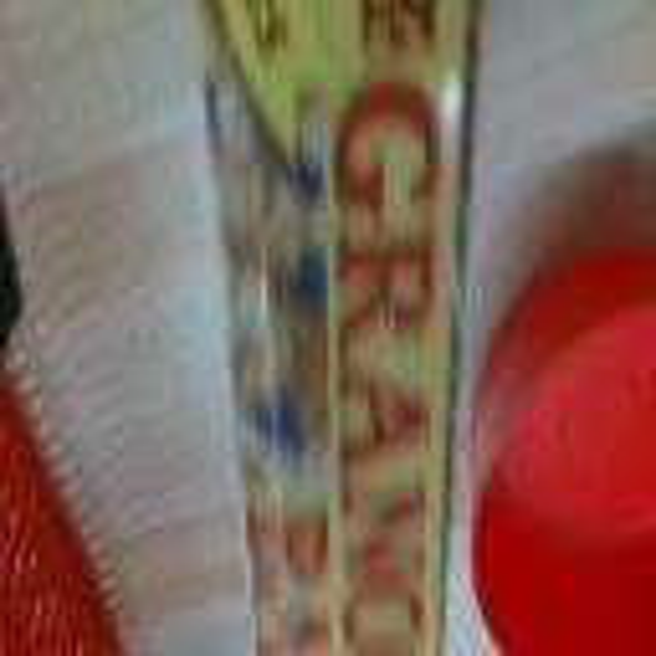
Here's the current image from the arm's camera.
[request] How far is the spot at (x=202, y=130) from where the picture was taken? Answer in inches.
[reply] 7.7 in.
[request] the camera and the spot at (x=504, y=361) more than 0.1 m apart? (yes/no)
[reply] Yes.
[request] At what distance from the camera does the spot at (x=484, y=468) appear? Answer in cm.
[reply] 20.8 cm.
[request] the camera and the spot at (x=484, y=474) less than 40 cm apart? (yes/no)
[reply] Yes.
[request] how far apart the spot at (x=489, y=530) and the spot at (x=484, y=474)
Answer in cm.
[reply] 4.1 cm.
